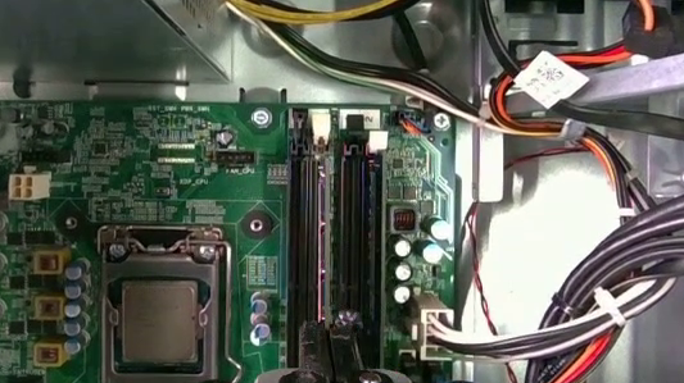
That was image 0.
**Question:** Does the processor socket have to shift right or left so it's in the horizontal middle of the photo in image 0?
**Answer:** right

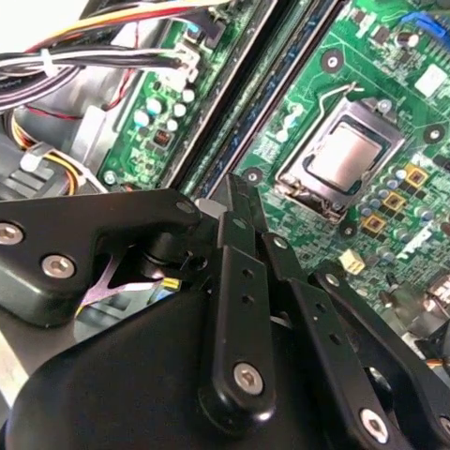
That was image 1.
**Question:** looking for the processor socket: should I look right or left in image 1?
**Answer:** right

